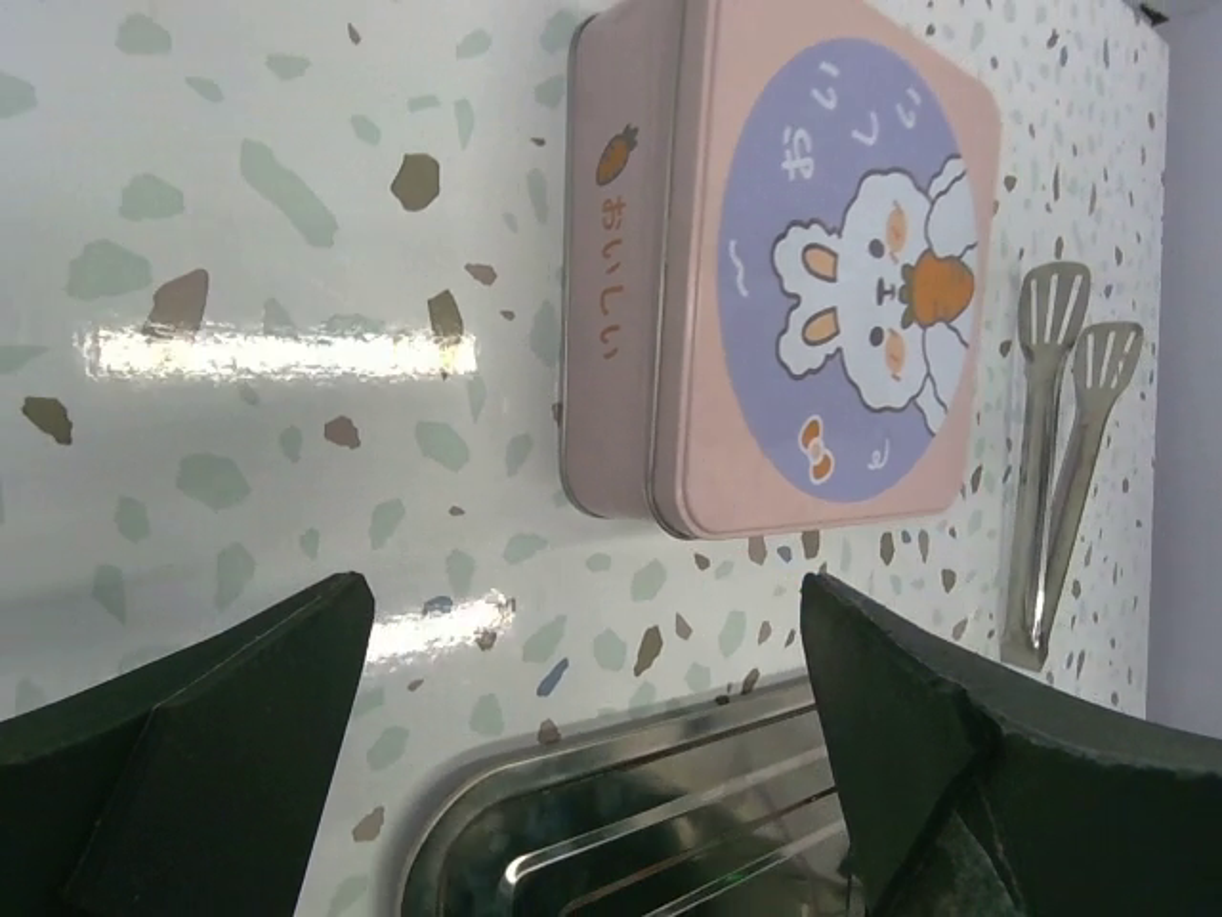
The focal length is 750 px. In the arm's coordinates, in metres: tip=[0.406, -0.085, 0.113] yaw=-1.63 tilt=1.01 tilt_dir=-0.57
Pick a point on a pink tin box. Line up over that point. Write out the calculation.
Pink tin box: at (783, 163)
Spot straight below the gripper: (393, 541)
Error right in the image ~ 0.099 m
Error up in the image ~ 0.118 m
Image right, in the arm's axes = (cos(yaw), sin(yaw)) = (cos(-1.63), sin(-1.63)) = (-0.059, -0.998)
Image up, in the arm's axes = (-sin(yaw), cos(yaw)) = (0.998, -0.059)
Move = error right * image right + error up * image up = 0.099 * (-0.059, -0.998) + 0.118 * (0.998, -0.059) = (0.112, -0.106) m
Goal = tip + move = (0.406, -0.085) + (0.112, -0.106) = (0.518, -0.191) m
Length of the move = sqrt(0.112**2 + (-0.106)**2) = 0.154 m
Lined up before moving (within 0.02 m)? 0.154 >= 0.02, so no
